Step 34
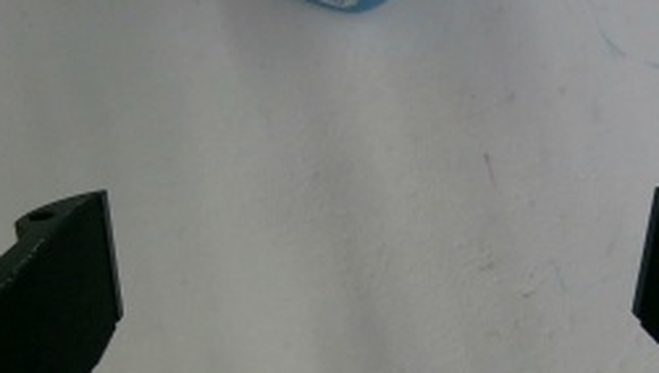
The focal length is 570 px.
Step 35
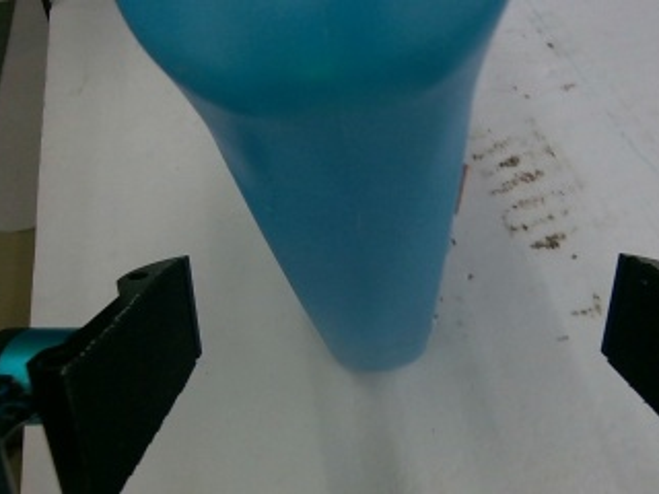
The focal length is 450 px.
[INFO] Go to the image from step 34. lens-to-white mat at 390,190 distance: 9 in
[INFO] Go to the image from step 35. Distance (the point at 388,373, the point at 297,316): 2 in
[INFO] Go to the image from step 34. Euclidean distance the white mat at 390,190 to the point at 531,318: 3 in
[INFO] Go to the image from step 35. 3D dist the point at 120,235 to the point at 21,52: 58 in
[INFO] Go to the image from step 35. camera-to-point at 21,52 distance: 53 in
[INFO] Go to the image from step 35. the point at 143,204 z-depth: 9 in
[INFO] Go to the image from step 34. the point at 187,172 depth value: 9 in
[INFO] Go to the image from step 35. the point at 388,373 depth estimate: 7 in
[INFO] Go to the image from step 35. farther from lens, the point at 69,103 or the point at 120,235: the point at 69,103
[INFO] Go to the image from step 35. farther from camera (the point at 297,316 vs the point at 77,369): the point at 297,316
